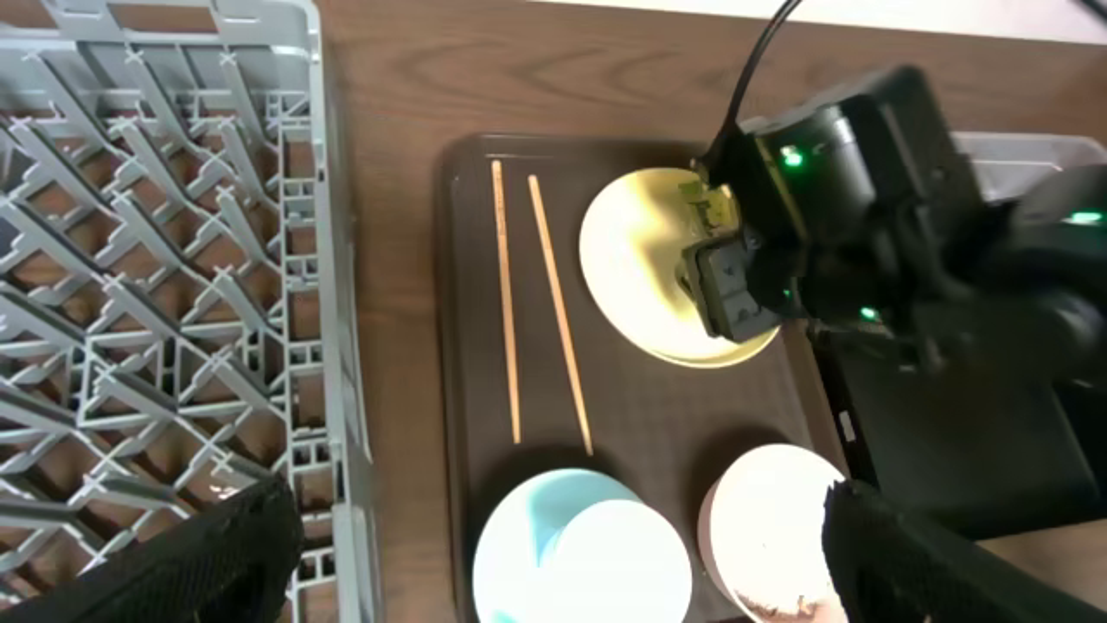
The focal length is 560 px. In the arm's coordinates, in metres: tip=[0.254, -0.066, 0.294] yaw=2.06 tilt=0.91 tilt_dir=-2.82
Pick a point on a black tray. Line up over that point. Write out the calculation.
Black tray: pixel (678, 417)
Spot straight below the gripper: (450, 557)
Error right in the image ≈ 0.164 m
Error up in the image ≈ 0.101 m
Image right, in the arm's axes = (cos(yaw), sin(yaw)) = (cos(2.06), sin(2.06)) = (-0.470, 0.883)
Image up, in the arm's axes = (-sin(yaw), cos(yaw)) = (-0.883, -0.470)
Move = error right × image right + error up × image up = 0.164 × (-0.470, 0.883) + 0.101 × (-0.883, -0.470) = (-0.166, 0.097) m
New position = tip + move = (0.254, -0.066) + (-0.166, 0.097) = (0.088, 0.031) m
Distance to move = √((-0.166)² + 0.097²) = 0.192 m
Lined up already (within 0.02 m)? 0.192 ≥ 0.02, so no
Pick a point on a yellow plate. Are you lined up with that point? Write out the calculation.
Yellow plate: pixel (640, 224)
Spot straight below the gripper: (450, 557)
Error right in the image ≈ 0.138 m
Error up in the image ≈ 0.268 m
Image right, in the arm's axes = (cos(yaw), sin(yaw)) = (cos(2.06), sin(2.06)) = (-0.470, 0.883)
Image up, in the arm's axes = (-sin(yaw), cos(yaw)) = (-0.883, -0.470)
Move = error right × image right + error up × image up = 0.138 × (-0.470, 0.883) + 0.268 × (-0.883, -0.470) = (-0.302, -0.004) m
New position = tip + move = (0.254, -0.066) + (-0.302, -0.004) = (-0.048, -0.070) m
Distance to move = √((-0.302)² + (-0.004)²) = 0.302 m
Lined up (within 0.02 m)? 0.302 ≥ 0.02, so no
